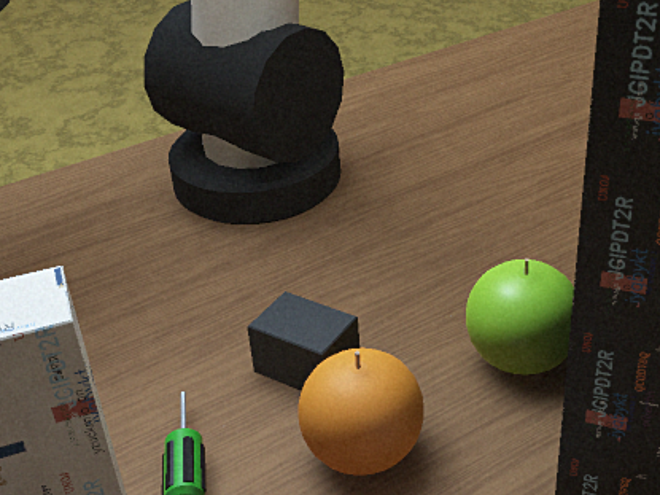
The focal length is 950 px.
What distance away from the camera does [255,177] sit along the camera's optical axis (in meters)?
0.710

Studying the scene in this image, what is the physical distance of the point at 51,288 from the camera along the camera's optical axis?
1.252ft

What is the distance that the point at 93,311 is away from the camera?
65.2cm

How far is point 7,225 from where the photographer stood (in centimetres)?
74.5

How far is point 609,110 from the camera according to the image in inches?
13.25

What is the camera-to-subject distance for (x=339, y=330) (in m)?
0.558

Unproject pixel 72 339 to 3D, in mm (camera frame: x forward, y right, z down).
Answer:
(369, -96, 34)

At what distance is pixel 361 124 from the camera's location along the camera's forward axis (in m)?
0.840

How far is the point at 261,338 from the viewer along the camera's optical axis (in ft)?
1.858

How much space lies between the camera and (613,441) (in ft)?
1.404
